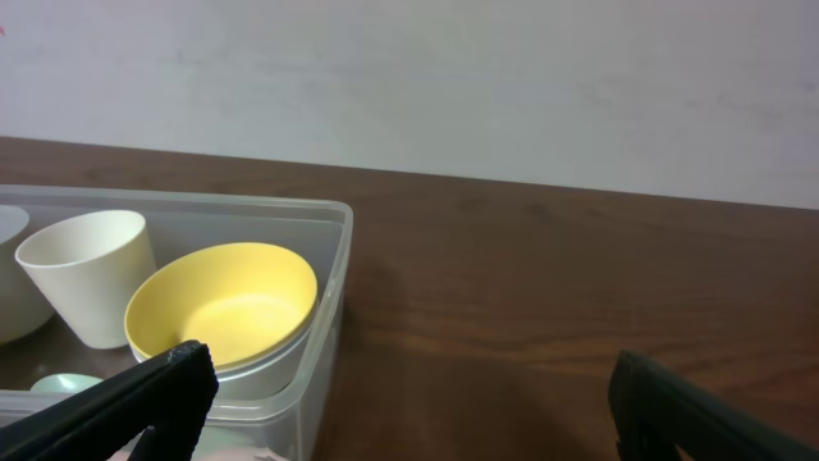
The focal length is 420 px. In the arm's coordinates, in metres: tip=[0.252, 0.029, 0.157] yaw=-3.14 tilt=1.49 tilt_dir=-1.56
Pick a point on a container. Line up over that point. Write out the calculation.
Container: pixel (335, 277)
Where the gripper would land: below the image
Offset right in the image ≈ -0.044 m
Offset up in the image ≈ 0.141 m
Image right, in the arm's axes = (cos(yaw), sin(yaw)) = (cos(-3.14), sin(-3.14)) = (-1.000, -0.002)
Image up, in the arm's axes = (-sin(yaw), cos(yaw)) = (0.002, -1.000)
Move = offset right × image right + offset up × image up = -0.044 × (-1.000, -0.002) + 0.141 × (0.002, -1.000) = (0.044, -0.141) m
New position = tip + move = (0.252, 0.029) + (0.044, -0.141) = (0.296, -0.112) m
Distance to move = √(0.044² + (-0.141)²) = 0.148 m
Already lined up (within 0.02 m)? 0.148 ≥ 0.02, so no
